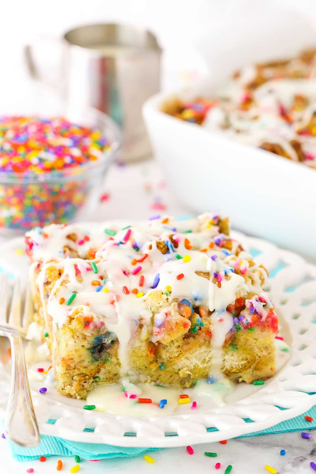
<question>So how much further back is the stainless steel cup located at (110, 77) than point (121, 355), then? Measure in millimetres.</question>
<answer>225</answer>
<question>what's the gap in depth from point (13, 270) to point (306, 22)
Measure in millimetres.</question>
<answer>251</answer>
<question>camera to the fork handle longer than camera to point (222, 172)? Yes or no?</question>
<answer>no</answer>
